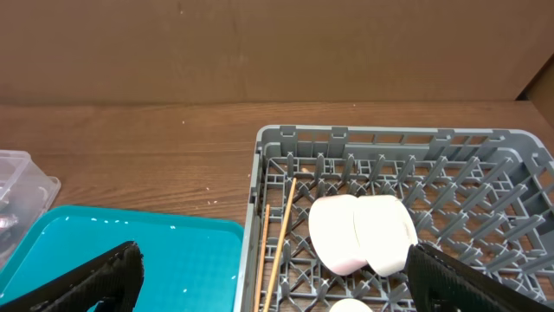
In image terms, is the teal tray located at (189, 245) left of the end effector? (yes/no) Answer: Yes
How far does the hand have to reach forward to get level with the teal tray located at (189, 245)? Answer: 31.1 centimeters
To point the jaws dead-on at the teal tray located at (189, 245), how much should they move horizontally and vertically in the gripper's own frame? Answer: 15.3 centimeters to the left and 28.0 centimeters down
